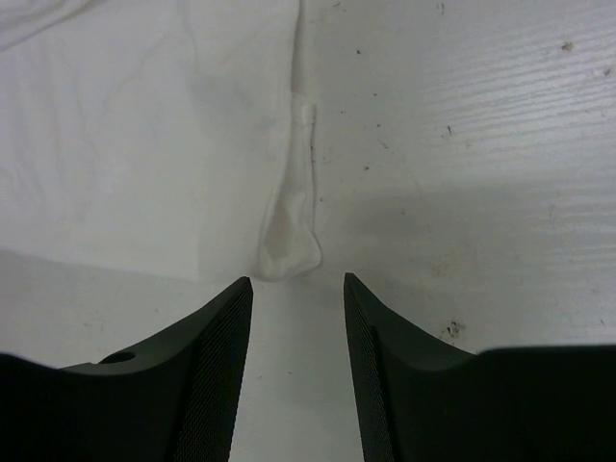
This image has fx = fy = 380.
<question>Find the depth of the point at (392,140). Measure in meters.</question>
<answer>about 0.154 m</answer>
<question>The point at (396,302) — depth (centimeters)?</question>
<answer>about 16.3 cm</answer>
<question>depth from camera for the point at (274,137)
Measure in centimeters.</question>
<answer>about 17.7 cm</answer>
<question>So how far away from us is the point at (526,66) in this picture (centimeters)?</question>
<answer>about 13.0 cm</answer>
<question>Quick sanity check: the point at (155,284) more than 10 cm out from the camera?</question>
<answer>yes</answer>
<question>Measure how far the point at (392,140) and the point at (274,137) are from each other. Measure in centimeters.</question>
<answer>about 5.5 cm</answer>
